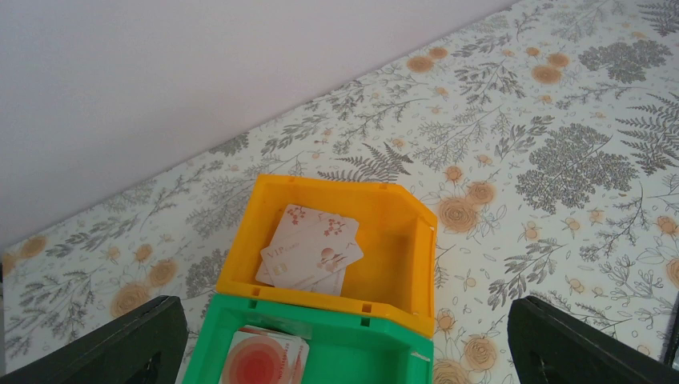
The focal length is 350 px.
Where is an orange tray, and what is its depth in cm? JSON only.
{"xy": [387, 290], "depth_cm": 34.4}
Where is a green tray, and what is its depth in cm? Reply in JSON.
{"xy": [366, 351], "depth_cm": 31.4}
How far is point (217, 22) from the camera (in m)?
0.363
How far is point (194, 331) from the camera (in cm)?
33.9
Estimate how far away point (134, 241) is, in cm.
40.2
